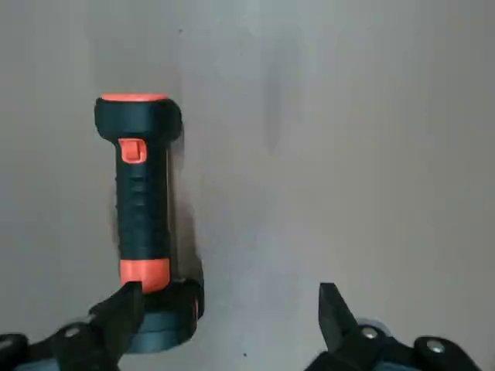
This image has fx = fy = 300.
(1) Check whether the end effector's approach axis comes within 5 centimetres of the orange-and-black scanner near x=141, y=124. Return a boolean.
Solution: false
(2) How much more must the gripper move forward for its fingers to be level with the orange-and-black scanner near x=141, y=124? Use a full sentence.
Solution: Along the gripper's pointing direction, the orange-and-black scanner near x=141, y=124 lies ahead of the fingertips by 23 millimetres.
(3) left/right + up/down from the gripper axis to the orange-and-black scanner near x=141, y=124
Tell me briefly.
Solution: Shift 53 millimetres left and 85 millimetres up.
